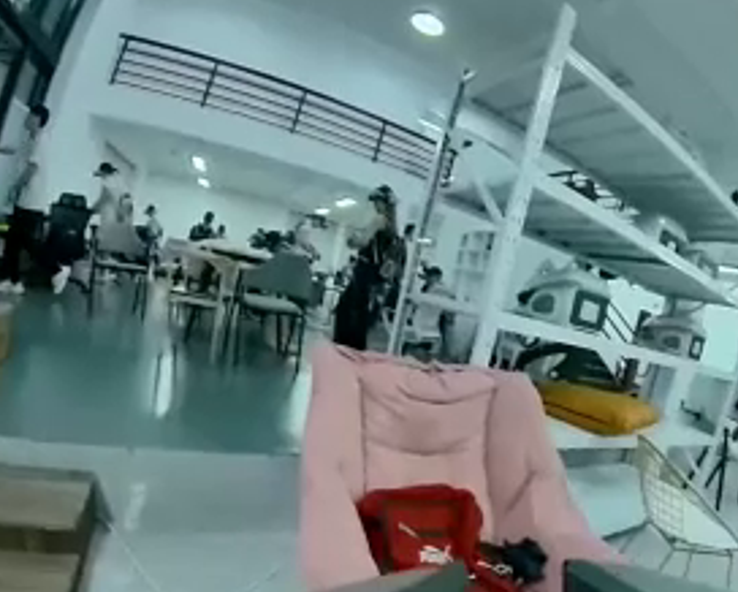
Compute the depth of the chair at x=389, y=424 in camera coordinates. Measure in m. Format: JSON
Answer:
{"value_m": 0.97}
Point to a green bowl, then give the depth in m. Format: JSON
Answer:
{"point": null, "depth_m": null}
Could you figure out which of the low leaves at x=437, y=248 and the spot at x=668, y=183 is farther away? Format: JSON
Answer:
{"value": null}
